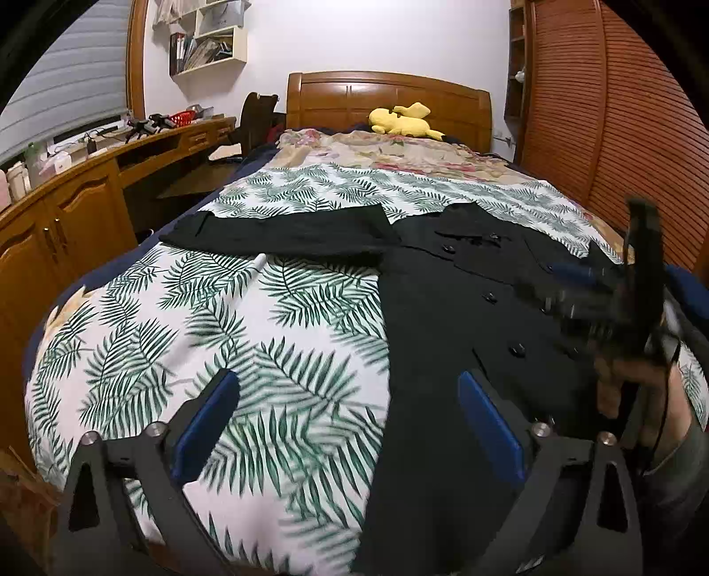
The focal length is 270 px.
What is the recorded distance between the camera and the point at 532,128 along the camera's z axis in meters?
1.074

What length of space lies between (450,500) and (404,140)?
1561mm

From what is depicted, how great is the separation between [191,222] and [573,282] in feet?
2.449

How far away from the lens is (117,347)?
0.796 feet

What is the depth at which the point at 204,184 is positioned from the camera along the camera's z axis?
3.407 feet

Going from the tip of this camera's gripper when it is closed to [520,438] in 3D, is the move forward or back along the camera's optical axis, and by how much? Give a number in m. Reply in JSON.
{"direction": "back", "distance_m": 0.067}

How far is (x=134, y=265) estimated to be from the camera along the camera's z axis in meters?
0.393

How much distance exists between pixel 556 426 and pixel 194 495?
30.6 cm

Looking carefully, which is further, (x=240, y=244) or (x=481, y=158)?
(x=481, y=158)

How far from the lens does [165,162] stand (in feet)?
3.180

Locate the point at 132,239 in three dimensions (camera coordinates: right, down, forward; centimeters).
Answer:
(-89.7, -24.9, 86.8)

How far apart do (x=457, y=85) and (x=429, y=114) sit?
0.334 metres

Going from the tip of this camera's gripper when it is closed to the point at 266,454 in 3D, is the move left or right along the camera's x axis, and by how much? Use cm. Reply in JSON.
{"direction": "left", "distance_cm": 5.8}

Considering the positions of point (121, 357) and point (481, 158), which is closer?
point (121, 357)

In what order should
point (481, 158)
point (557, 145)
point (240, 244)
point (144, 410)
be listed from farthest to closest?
point (481, 158) → point (557, 145) → point (240, 244) → point (144, 410)

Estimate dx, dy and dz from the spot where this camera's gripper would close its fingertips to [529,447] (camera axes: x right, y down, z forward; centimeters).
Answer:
(5.5, 1.0, -7.1)

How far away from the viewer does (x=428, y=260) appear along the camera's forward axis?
0.366 meters

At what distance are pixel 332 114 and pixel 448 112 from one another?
0.757 meters

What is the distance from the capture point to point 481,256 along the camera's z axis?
415 mm

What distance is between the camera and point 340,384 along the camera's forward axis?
0.230 meters

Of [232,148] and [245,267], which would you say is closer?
[245,267]

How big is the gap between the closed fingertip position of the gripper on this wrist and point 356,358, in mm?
128

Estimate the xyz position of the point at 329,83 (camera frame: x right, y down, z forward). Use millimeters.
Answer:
(-114, -1385, 1362)

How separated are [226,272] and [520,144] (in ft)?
5.728

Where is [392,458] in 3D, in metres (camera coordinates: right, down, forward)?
(0.031, 0.106, 0.158)

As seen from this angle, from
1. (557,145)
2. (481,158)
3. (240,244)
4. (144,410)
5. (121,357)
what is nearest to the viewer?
(144,410)

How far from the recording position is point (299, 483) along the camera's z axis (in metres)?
0.152
